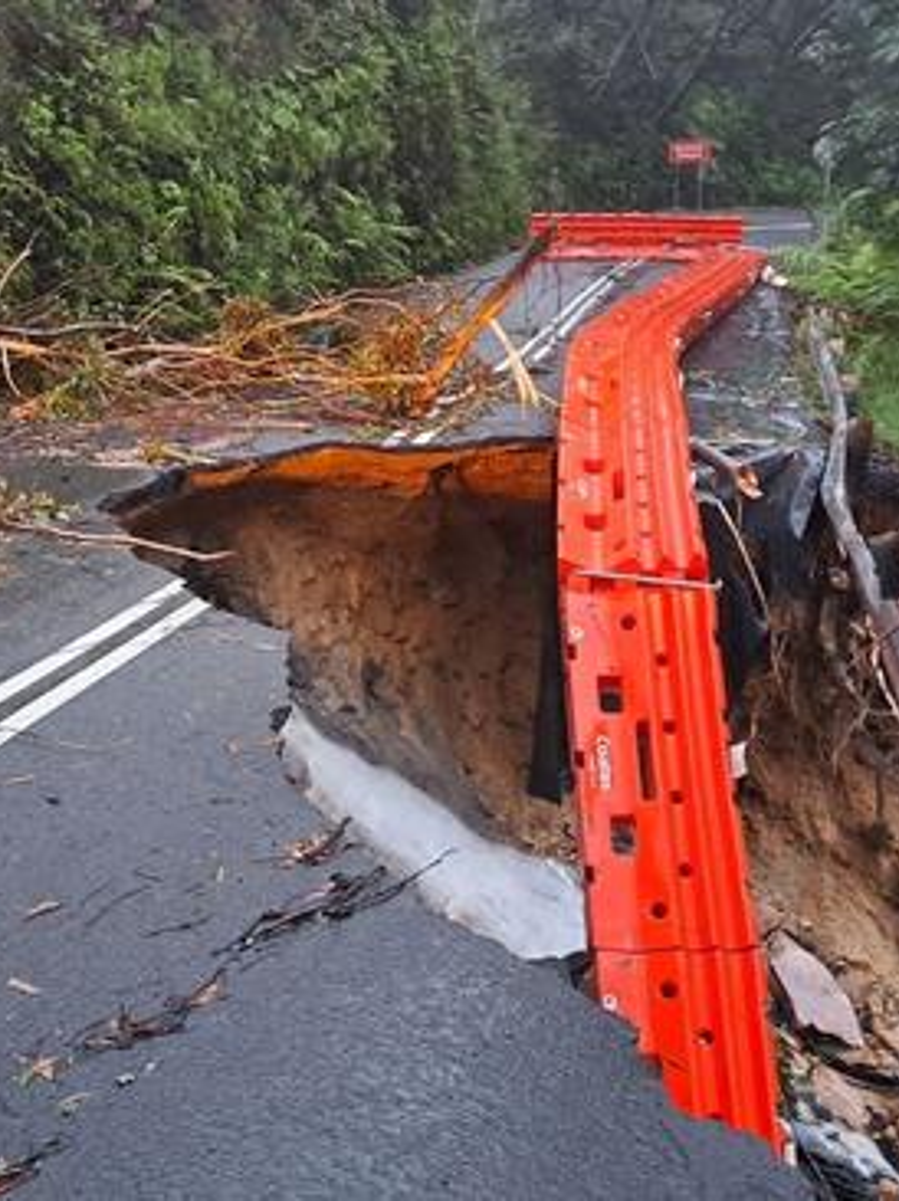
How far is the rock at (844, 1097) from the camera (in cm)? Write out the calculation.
Endpoints: (808, 1077), (873, 1120)
Actual size ≈ 26.4 cm
Apparent size = sqrt((873 - 808)^2 + (1120 - 1077)^2) = 78 px
Focal length ≈ 1520 px
Distance = focal length * actual size / apparent size = 1520 * 26.4 / 78 = 514.5 cm
